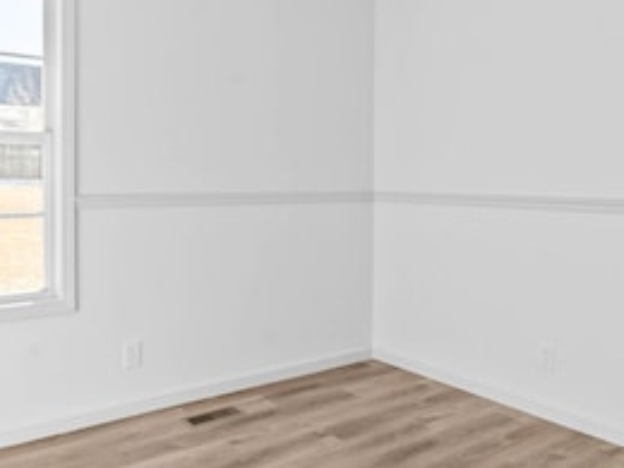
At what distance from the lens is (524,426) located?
3.20 metres

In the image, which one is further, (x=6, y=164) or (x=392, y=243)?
(x=392, y=243)

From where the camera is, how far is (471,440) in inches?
120

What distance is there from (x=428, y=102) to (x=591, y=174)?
117 centimetres

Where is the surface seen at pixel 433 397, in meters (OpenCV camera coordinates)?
(0.67, 0.87, 3.62)

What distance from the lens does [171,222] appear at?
3478mm

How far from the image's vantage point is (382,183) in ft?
14.0

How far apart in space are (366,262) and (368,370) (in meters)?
0.69

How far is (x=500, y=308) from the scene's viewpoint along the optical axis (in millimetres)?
3522

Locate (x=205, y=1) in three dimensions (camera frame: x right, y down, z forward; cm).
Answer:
(-56, -125, 346)

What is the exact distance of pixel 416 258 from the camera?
4.05 meters

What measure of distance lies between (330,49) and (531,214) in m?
1.61

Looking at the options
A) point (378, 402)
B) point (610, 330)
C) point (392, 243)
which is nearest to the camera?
point (610, 330)

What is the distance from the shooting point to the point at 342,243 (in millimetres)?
4195

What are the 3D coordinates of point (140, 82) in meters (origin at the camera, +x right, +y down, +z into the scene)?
(-0.84, -0.77, 3.30)

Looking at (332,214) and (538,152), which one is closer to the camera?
(538,152)

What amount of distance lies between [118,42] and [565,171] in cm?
228

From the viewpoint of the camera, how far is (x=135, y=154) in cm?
333

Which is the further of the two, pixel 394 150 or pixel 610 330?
pixel 394 150

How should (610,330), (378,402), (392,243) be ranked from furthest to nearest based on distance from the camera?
1. (392,243)
2. (378,402)
3. (610,330)

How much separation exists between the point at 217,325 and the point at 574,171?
6.69 ft

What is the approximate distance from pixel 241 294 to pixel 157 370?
23.6 inches

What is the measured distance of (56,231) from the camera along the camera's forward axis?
3165 millimetres
